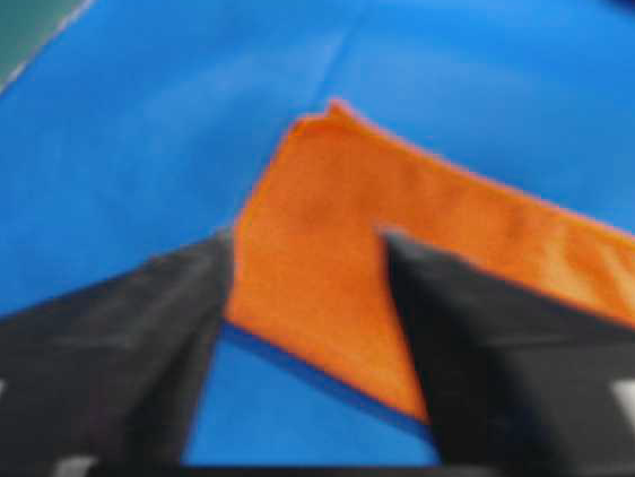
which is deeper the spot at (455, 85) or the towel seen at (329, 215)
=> The spot at (455, 85).
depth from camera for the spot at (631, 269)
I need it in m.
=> About 0.362 m.
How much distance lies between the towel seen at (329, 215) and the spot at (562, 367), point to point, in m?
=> About 0.291 m.
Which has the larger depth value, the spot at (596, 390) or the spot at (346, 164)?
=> The spot at (346, 164).
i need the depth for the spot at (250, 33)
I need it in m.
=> About 0.440 m.
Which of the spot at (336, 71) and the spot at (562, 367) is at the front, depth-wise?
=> The spot at (562, 367).
